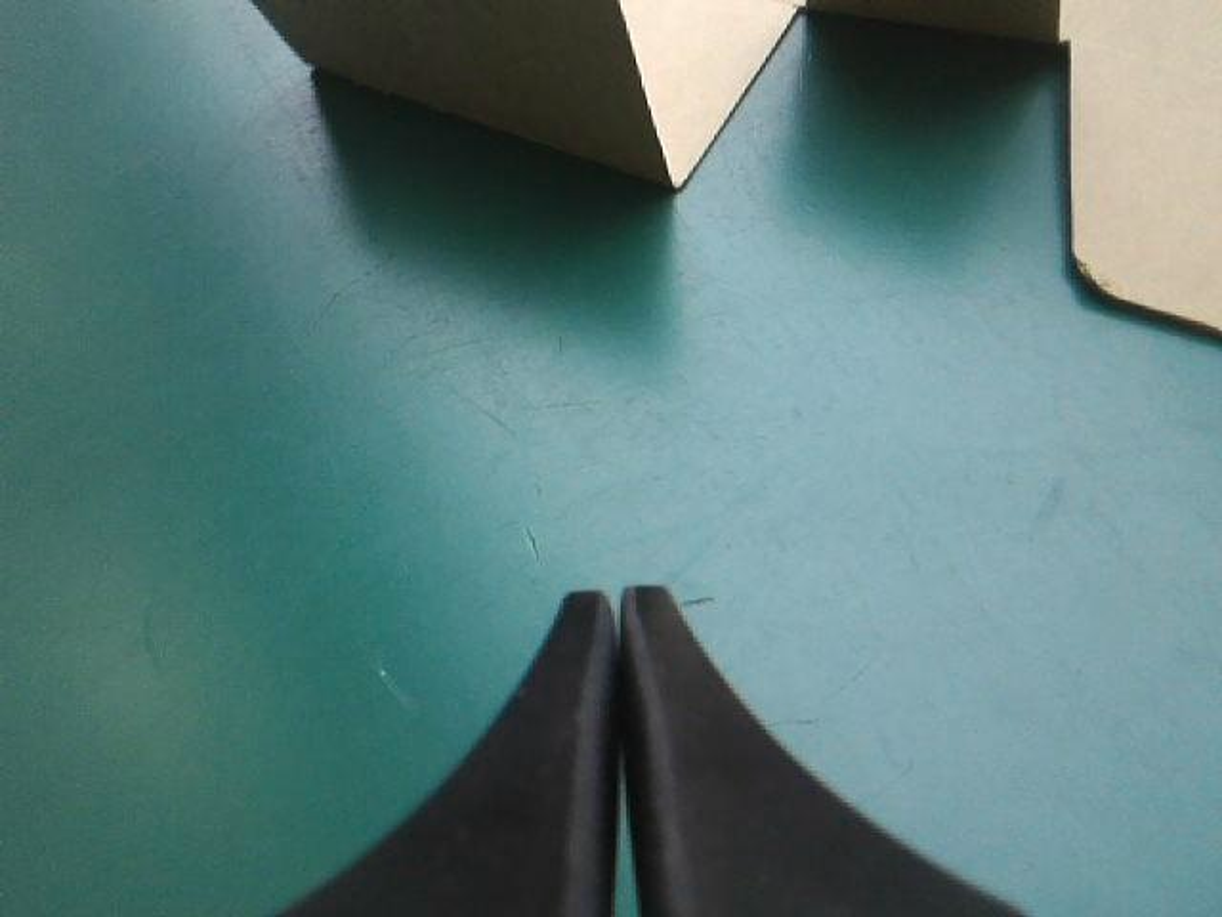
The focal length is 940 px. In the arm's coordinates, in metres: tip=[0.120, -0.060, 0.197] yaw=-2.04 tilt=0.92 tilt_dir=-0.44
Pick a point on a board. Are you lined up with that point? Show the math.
Board: pixel (1146, 153)
Spot straight below the gripper: (645, 827)
Gap right in the image ≈ 0.181 m
Gap up in the image ≈ 0.206 m
Image right, in the arm's axes = (cos(yaw), sin(yaw)) = (cos(-2.04), sin(-2.04)) = (-0.452, -0.892)
Image up, in the arm's axes = (-sin(yaw), cos(yaw)) = (0.892, -0.452)
Move = gap right * image right + gap up * image up = 0.181 * (-0.452, -0.892) + 0.206 * (0.892, -0.452) = (0.102, -0.255) m
New position = tip + move = (0.120, -0.060) + (0.102, -0.255) = (0.222, -0.315) m
Length of the move = sqrt(0.102^2 + (-0.255)^2) = 0.275 m
Lined up (within 0.02 m)? 0.275 >= 0.02, so no
